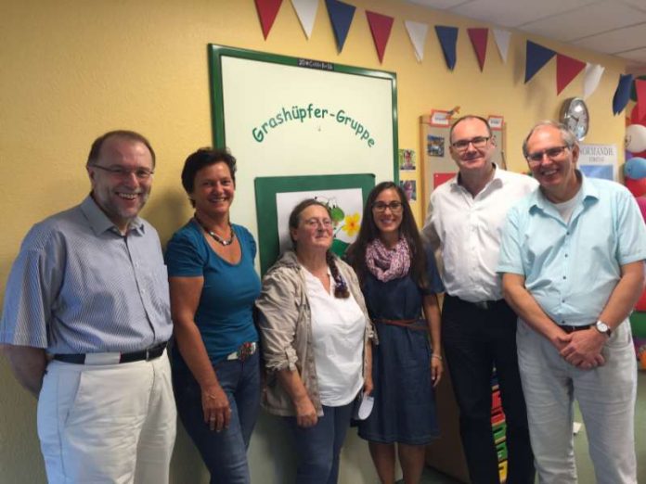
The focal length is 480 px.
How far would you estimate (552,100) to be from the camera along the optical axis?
3.37 m

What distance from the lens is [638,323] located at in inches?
105

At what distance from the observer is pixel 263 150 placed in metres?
1.96

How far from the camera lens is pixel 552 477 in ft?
5.96

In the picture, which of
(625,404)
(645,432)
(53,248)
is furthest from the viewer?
(645,432)

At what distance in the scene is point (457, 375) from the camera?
6.58ft

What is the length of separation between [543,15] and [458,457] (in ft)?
8.27

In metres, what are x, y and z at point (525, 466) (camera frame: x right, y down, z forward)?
(0.85, 0.94, 2.01)

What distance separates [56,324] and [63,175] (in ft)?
1.71

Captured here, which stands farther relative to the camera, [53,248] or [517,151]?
[517,151]

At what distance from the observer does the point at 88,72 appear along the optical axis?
1546mm

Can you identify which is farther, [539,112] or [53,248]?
[539,112]

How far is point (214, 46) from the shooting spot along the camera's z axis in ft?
5.90

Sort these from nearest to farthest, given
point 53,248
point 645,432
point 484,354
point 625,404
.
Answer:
point 53,248 < point 625,404 < point 484,354 < point 645,432

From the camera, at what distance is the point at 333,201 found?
2.19m

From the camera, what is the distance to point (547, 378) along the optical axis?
1747mm

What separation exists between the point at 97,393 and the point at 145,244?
43cm

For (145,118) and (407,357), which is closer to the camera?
(145,118)

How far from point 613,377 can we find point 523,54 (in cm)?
226

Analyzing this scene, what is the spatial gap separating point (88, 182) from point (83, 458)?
0.83 meters

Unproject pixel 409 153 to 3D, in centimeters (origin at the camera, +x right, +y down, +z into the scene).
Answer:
(46, -47, 255)

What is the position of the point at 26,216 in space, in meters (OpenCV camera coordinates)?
(-0.90, -0.08, 1.46)

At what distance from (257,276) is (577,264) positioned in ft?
3.62
